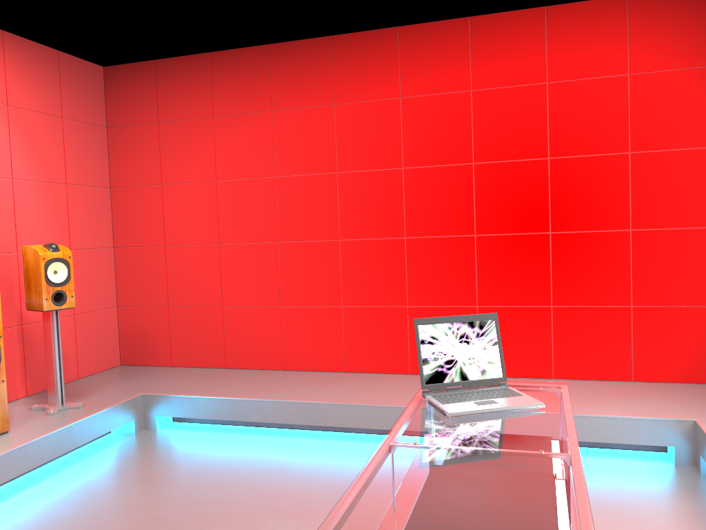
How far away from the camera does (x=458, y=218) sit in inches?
169

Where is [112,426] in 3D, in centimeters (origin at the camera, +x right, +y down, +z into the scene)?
(-154, 103, 391)

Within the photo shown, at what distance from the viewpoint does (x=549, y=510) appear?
1319 millimetres

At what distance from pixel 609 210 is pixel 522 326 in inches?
37.7

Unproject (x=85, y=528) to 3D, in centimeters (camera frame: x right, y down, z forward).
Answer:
(-122, 120, 279)

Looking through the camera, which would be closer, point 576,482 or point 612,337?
point 576,482

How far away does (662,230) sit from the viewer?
155 inches

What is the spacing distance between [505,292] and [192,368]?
2.56 m

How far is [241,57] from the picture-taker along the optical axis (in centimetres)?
470

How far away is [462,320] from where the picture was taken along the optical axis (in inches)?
91.0

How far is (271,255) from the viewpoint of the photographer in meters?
4.73

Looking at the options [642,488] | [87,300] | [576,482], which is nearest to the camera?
[576,482]

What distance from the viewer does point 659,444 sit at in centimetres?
328

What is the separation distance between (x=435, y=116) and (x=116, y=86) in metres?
2.67

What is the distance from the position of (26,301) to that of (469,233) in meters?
2.94

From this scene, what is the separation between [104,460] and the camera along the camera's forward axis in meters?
3.65

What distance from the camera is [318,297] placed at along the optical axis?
464 centimetres

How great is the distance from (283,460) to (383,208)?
6.22 feet

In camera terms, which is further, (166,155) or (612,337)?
(166,155)

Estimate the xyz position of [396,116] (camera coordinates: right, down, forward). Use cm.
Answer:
(31, -107, 438)

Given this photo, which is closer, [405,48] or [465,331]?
[465,331]

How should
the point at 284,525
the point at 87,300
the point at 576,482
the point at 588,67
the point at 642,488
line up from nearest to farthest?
1. the point at 576,482
2. the point at 284,525
3. the point at 642,488
4. the point at 588,67
5. the point at 87,300

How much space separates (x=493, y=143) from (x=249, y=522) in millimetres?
2844
